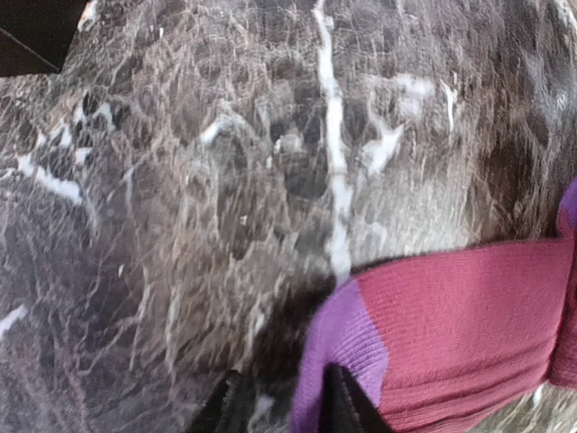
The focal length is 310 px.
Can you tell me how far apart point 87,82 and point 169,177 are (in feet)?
0.173

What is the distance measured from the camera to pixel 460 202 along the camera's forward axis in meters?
0.098

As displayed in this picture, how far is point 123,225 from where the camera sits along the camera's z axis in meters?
0.093

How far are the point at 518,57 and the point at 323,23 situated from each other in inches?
3.72

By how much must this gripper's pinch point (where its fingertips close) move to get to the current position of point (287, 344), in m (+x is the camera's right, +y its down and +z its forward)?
(-0.001, -0.013, 0.003)

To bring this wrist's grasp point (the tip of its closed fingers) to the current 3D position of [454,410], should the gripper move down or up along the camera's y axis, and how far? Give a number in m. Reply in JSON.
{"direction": "down", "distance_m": 0.023}

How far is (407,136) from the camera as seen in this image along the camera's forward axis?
0.097 metres

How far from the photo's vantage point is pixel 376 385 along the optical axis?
9.1 centimetres

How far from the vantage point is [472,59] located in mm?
99

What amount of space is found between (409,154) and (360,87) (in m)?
0.028

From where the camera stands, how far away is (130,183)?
0.307 feet

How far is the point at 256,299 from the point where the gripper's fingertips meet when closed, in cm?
3.0

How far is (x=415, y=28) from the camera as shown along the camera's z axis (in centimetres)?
9.8

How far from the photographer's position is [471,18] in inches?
3.89

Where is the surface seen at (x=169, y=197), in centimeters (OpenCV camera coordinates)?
(-3.5, -0.7, 9.4)

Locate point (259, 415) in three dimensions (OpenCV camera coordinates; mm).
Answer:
(-8, 70, 95)

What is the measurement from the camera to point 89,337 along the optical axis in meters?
0.093

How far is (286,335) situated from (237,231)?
37 millimetres

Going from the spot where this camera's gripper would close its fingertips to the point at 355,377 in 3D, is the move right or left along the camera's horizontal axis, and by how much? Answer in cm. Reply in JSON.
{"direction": "right", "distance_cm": 2.1}

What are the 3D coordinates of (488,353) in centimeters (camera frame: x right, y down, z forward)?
(8.0, 5.2, 9.4)

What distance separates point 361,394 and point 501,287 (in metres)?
0.068

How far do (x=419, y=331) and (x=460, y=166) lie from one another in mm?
60
